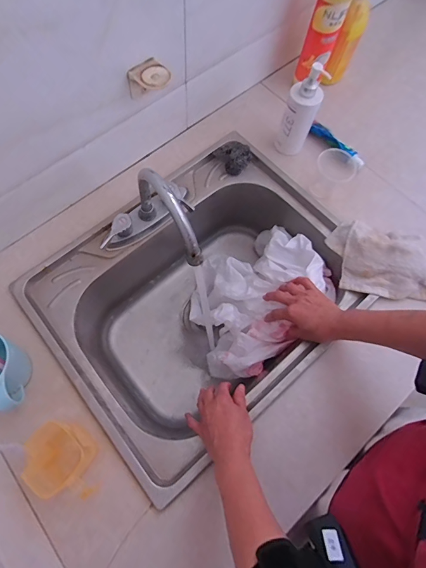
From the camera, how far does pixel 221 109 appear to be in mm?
746

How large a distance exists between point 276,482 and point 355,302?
0.303 metres

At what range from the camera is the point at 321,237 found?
68.4 centimetres

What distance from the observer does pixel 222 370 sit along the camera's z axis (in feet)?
2.290

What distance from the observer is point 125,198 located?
2.128ft

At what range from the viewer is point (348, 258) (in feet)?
2.095

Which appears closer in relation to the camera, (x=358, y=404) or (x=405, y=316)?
(x=405, y=316)

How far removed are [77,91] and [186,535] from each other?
613 millimetres

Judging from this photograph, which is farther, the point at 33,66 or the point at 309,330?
the point at 309,330

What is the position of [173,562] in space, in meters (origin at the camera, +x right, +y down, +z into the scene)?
(-0.053, 0.357, 0.495)

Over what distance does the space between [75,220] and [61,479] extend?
0.411 m

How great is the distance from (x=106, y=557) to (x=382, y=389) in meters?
0.451

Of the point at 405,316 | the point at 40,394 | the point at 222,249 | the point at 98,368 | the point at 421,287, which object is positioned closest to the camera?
the point at 405,316

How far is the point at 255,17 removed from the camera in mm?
657

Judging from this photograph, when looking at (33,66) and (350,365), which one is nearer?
(33,66)

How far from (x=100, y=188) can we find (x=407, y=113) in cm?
67.4

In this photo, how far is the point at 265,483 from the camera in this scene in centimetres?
52.2

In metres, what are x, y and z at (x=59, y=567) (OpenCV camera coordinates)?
(-0.194, 0.354, 0.472)

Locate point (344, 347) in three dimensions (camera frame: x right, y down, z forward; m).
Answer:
(0.207, 0.098, 0.599)

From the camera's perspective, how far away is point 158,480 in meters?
0.520

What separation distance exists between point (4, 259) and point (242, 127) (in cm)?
53.1

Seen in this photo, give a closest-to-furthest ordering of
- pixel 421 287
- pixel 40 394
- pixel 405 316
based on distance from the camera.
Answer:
pixel 405 316, pixel 40 394, pixel 421 287

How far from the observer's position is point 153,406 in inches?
28.03
